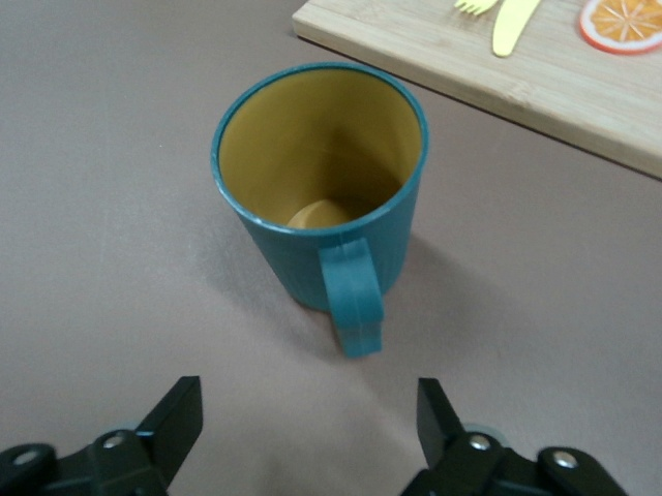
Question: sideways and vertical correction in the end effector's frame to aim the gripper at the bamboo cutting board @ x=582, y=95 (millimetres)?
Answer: Shift 167 mm right and 153 mm up.

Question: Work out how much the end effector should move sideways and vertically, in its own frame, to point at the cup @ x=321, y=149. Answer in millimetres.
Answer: Go 3 mm right and 111 mm up.

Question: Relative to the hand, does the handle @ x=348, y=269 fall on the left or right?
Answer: Right, I think.

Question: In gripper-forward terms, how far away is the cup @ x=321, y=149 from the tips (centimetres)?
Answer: About 5.3 cm along the axis.

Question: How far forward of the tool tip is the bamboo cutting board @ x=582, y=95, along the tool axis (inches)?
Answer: About 3.9 in.

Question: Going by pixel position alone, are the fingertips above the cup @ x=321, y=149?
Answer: No.

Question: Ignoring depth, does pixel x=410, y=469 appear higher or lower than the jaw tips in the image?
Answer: In the image, pixel x=410, y=469 appears lower than the jaw tips.

